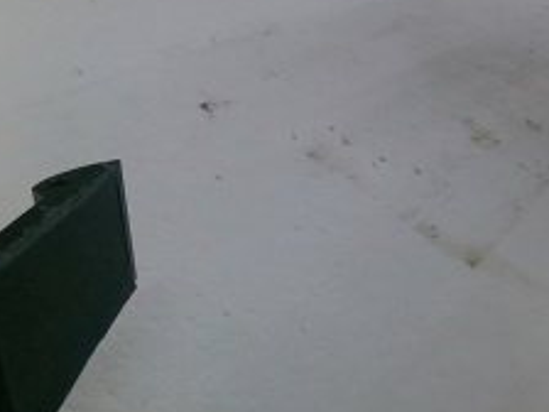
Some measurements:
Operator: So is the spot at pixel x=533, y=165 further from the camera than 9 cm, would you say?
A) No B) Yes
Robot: B
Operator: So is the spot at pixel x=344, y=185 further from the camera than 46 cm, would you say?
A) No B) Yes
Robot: A
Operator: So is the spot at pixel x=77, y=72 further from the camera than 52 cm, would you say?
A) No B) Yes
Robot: A
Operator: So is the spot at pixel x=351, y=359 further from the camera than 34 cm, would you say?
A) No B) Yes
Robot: A
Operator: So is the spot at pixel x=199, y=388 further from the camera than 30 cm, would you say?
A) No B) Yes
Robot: A
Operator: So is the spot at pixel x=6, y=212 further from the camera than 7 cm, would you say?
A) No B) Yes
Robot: B
